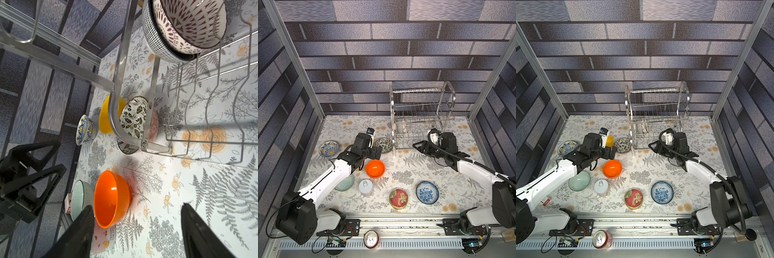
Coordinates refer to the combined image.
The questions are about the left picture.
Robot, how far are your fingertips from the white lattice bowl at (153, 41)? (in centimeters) 19.4 centimeters
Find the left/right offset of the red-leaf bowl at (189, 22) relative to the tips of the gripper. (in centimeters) right by 8.2 centimeters
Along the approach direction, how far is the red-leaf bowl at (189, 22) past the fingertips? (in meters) 0.214 meters
